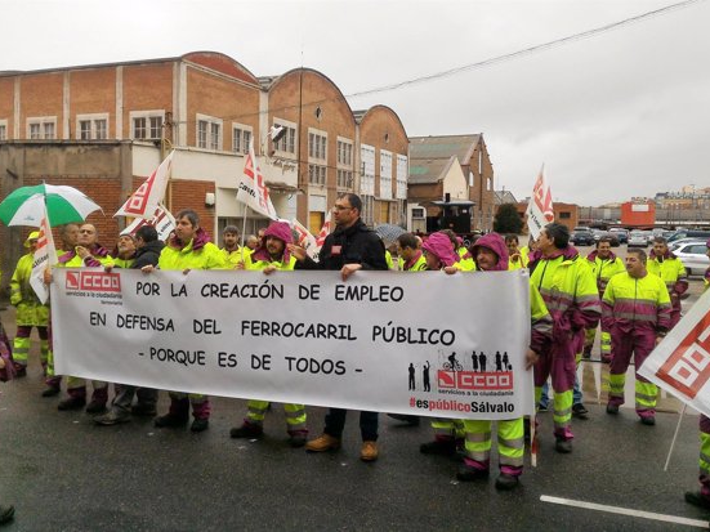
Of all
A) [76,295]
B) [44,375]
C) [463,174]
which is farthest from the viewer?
[463,174]

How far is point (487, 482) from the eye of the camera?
204 inches

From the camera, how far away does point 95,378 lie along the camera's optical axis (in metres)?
6.47

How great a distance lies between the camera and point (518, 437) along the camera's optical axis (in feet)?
16.6

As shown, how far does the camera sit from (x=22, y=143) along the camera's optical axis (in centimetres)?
1792

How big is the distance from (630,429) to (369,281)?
3424mm

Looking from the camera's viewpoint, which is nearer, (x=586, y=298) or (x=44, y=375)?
(x=586, y=298)

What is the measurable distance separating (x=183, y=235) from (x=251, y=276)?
1.00 m

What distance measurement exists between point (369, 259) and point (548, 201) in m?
3.24

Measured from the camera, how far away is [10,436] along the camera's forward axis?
6.11 meters

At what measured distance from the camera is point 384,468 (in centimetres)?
545

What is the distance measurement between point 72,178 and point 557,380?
16.3 m

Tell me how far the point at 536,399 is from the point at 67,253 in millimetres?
5508

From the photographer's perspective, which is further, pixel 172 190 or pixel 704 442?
pixel 172 190

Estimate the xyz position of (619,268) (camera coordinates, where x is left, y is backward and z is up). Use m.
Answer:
(-4.41, -10.72, -0.04)

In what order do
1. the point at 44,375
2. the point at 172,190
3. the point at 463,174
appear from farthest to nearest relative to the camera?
the point at 463,174 > the point at 172,190 > the point at 44,375

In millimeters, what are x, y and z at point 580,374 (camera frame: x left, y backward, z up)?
(-3315, -9435, -1592)

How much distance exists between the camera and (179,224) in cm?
638

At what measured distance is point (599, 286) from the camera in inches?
436

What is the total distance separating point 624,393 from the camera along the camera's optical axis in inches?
310

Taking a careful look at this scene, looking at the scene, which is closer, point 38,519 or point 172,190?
point 38,519

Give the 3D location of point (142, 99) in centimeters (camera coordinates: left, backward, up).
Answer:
(836, -2498, 654)

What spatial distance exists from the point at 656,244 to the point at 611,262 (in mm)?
882
